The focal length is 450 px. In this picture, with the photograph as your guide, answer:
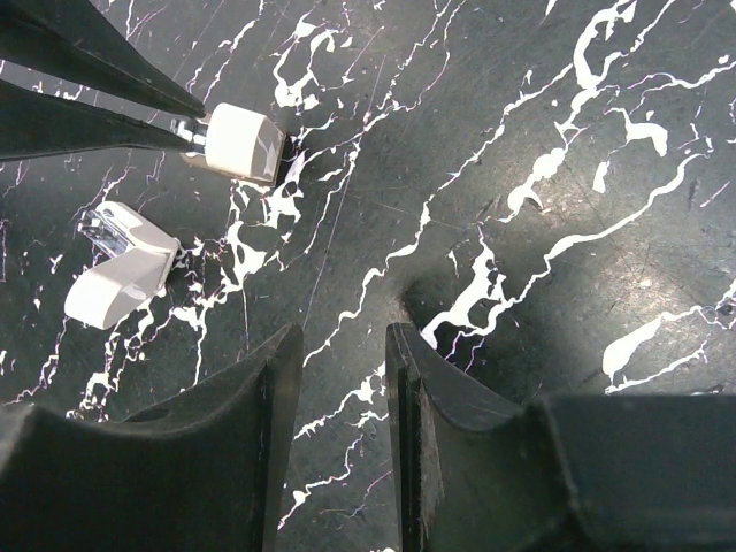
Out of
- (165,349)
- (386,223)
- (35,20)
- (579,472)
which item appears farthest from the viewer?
(165,349)

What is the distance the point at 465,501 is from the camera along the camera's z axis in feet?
0.194

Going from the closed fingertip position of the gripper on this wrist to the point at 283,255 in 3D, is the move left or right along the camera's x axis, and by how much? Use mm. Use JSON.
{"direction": "left", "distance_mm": 34}

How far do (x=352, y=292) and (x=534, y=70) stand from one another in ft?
0.386

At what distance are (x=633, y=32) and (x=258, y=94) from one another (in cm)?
16.1

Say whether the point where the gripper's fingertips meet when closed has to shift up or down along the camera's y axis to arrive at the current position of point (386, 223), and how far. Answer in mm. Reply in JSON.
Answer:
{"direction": "up", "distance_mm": 42}

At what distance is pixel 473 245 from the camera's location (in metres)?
0.186

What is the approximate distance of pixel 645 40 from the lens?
159mm

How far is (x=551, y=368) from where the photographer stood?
17.8 centimetres

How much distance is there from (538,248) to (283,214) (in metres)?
0.118

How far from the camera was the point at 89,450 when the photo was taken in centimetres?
3.9

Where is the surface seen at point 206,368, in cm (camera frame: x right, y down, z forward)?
(-8.8, 4.8, 24.5)

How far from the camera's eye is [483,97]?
0.593 ft

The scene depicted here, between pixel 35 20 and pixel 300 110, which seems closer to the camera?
pixel 35 20

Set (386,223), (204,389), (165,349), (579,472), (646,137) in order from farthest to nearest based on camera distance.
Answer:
(165,349) > (386,223) > (646,137) > (204,389) > (579,472)

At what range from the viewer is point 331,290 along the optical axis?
213mm

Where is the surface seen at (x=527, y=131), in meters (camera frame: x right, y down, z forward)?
(0.062, -0.058, 0.175)

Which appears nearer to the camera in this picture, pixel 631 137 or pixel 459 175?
pixel 631 137

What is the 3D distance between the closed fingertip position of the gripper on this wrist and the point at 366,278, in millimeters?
59

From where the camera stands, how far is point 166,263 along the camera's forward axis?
23.4cm

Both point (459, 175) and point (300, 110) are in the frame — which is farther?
point (300, 110)

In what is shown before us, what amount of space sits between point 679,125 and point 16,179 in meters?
0.371

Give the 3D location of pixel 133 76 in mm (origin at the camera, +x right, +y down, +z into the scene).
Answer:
(-79, -68, 150)

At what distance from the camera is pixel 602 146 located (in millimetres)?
166

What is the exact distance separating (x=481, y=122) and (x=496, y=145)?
11mm

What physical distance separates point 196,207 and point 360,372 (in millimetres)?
124

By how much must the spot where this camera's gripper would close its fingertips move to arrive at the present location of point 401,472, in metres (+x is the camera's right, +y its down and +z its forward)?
(0.017, 0.033, -0.031)
